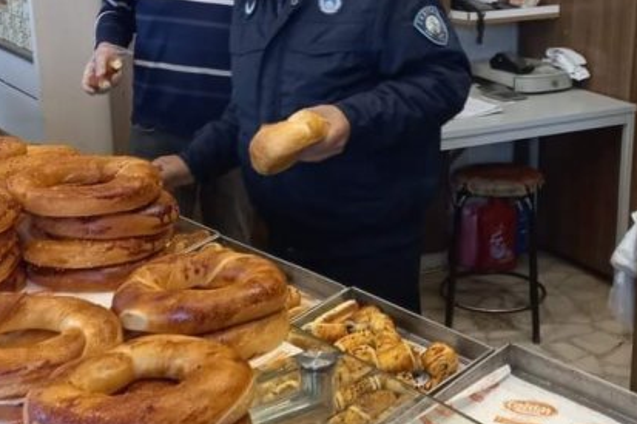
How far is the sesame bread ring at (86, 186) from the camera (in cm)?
146.6
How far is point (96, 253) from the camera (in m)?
1.400
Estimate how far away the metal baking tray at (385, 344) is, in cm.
172.2
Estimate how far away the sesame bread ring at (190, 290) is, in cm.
124.3
